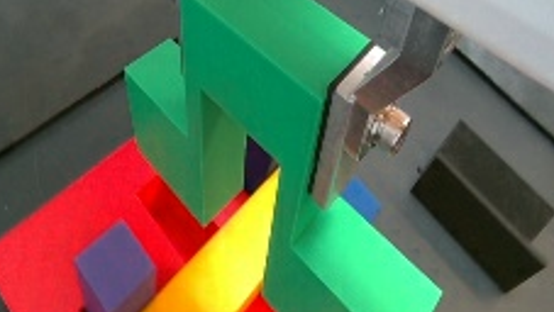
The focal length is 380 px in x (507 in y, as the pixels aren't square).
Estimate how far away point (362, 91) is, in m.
0.102
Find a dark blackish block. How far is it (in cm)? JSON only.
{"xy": [486, 205], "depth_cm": 36.0}
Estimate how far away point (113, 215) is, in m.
0.271
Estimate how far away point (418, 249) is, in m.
0.384
